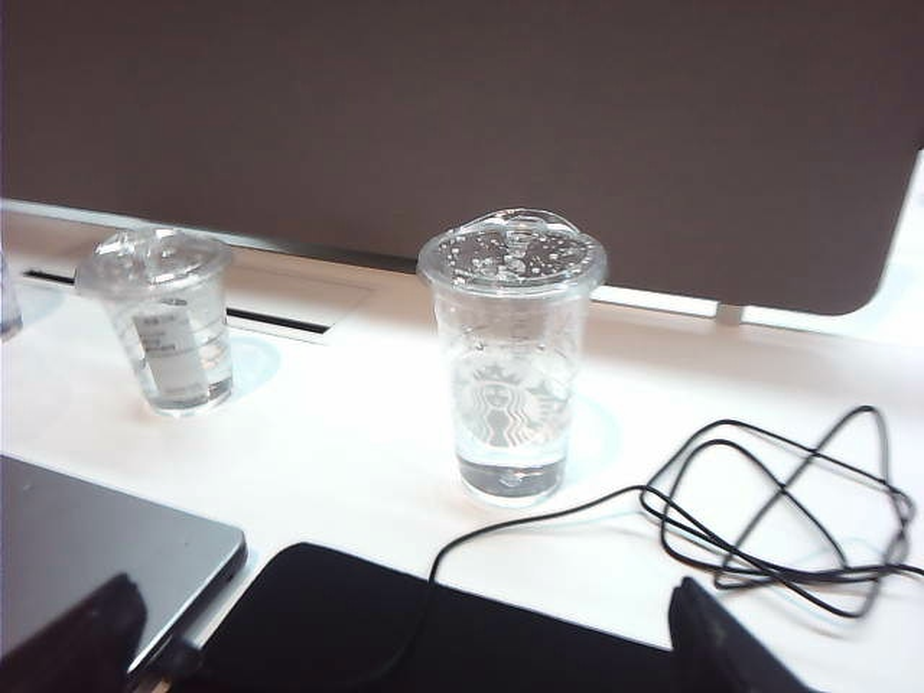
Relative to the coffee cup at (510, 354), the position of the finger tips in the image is lower.
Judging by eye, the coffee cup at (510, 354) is 0.32 meters from the camera.
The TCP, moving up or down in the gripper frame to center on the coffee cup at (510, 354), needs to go 0.09 meters down.
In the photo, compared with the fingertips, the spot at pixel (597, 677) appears lower.
